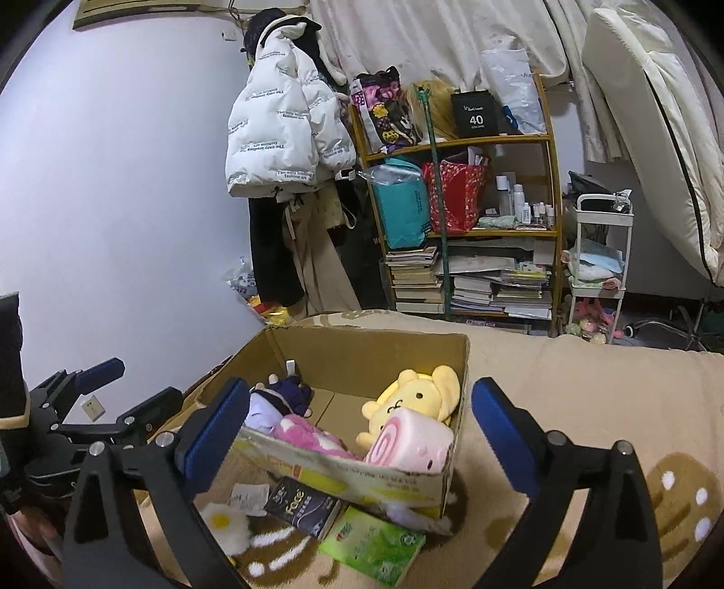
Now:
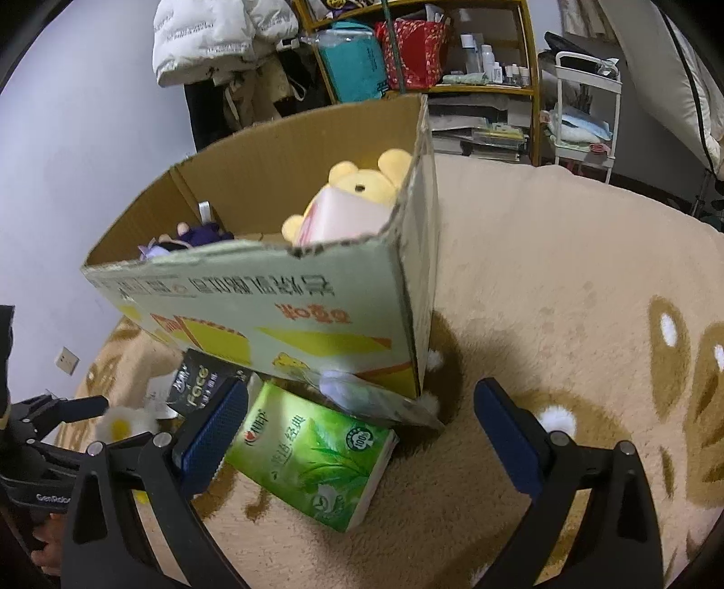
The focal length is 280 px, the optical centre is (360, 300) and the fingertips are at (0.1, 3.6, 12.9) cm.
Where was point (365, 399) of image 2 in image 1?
[412, 520]
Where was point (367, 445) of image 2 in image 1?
[411, 543]
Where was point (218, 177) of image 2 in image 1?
[307, 349]
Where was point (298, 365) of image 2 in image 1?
[376, 501]
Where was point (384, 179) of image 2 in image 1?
[435, 390]
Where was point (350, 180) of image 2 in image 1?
[412, 386]
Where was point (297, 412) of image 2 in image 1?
[371, 524]
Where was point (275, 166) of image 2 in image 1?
[356, 357]
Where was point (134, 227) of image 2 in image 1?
[236, 373]
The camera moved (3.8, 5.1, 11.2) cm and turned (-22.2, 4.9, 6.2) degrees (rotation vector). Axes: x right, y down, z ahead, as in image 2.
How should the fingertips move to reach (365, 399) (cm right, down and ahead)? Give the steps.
Match in image 1: (412, 520)
Lens distortion: too large to triangulate
Depth by eye: about 11.6 cm
Right of the camera: about 0.2 cm
Down from the camera: about 4.3 cm
Offset = (right, down, depth) - fingertips = (0.2, 4.3, 11.6) - (0.1, 3.6, 12.9) = (0.1, 0.7, -1.3) cm
Between the fingers? yes
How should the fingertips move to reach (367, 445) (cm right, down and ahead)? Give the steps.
Match in image 1: (411, 543)
Lens distortion: too large to triangulate
Depth by eye: about 11.0 cm
Right of the camera: about 0.3 cm
Down from the camera: about 6.3 cm
Offset = (right, down, depth) - fingertips = (0.3, 6.3, 11.0) - (0.1, 3.6, 12.9) = (0.2, 2.7, -1.9) cm
Between the fingers? no
